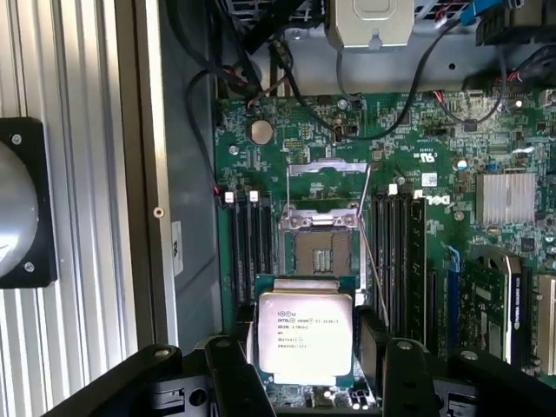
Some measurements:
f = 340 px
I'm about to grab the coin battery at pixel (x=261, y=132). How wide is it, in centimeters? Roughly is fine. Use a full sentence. The true width of the coin battery at pixel (x=261, y=132) is 2 centimeters.
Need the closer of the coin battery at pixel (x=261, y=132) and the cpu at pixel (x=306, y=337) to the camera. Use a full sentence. Comparing the coin battery at pixel (x=261, y=132) with the cpu at pixel (x=306, y=337), the nearer to the camera is the cpu.
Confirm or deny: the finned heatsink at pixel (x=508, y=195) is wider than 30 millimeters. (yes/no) yes
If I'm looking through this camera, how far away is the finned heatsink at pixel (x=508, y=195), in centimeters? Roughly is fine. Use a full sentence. The camera is separated from the finned heatsink at pixel (x=508, y=195) by 29 centimeters.
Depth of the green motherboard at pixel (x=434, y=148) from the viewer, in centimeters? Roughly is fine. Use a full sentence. Along the camera's viewing axis, the green motherboard at pixel (x=434, y=148) is 29 centimeters out.
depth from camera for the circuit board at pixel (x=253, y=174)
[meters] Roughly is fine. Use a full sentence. Relative to the camera, the circuit board at pixel (x=253, y=174) sits at a depth of 0.30 meters.
